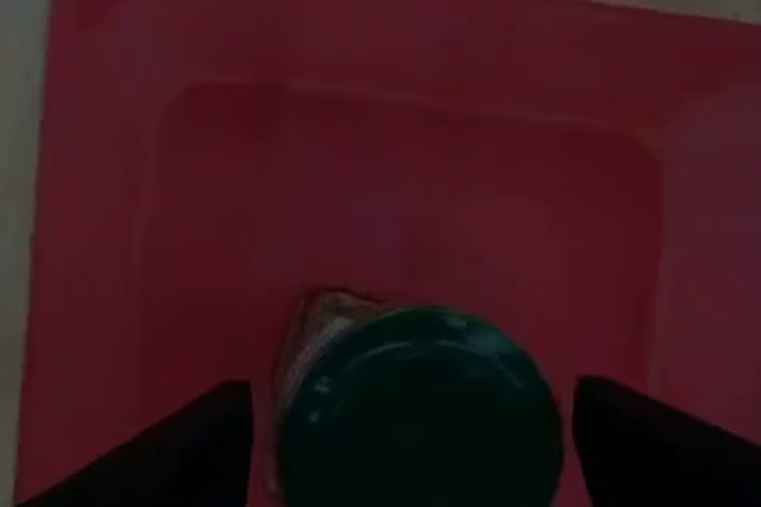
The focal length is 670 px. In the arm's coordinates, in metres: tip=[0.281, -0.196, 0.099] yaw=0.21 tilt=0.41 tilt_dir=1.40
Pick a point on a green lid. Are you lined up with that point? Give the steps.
Green lid: at (421, 421)
Where the gripper would land: (417, 410)
Error right in the picture: about -0.002 m
Error up in the picture: about 0.000 m
Picture right, in the arm's axes = (cos(yaw), sin(yaw)) = (cos(0.21), sin(0.21)) = (0.978, 0.208)
Picture up, in the arm's axes = (-sin(yaw), cos(yaw)) = (-0.208, 0.978)
Move = error right * picture right + error up * picture up = -0.002 * (0.978, 0.208) + 0.000 * (-0.208, 0.978) = (-0.002, 0.000) m
New position = tip + move = (0.281, -0.196) + (-0.002, 0.000) = (0.279, -0.196) m
Length of the move = sqrt((-0.002)^2 + 0.000^2) = 0.002 m
Lined up (within 0.02 m)? 0.002 < 0.02, so yes
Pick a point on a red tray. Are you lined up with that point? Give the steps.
Red tray: at (568, 165)
Where the gripper would land: (417, 410)
Error right in the picture: about 0.076 m
Error up in the picture: about 0.066 m
Picture right, in the arm's axes = (cos(yaw), sin(yaw)) = (cos(0.21), sin(0.21)) = (0.978, 0.208)
Picture up, in the arm's axes = (-sin(yaw), cos(yaw)) = (-0.208, 0.978)
Move = error right * picture right + error up * picture up = 0.076 * (0.978, 0.208) + 0.066 * (-0.208, 0.978) = (0.061, 0.080) m
New position = tip + move = (0.281, -0.196) + (0.061, 0.080) = (0.342, -0.116) m
Length of the move = sqrt(0.061^2 + 0.080^2) = 0.101 m
Lined up (within 0.02 m)? 0.101 >= 0.02, so no
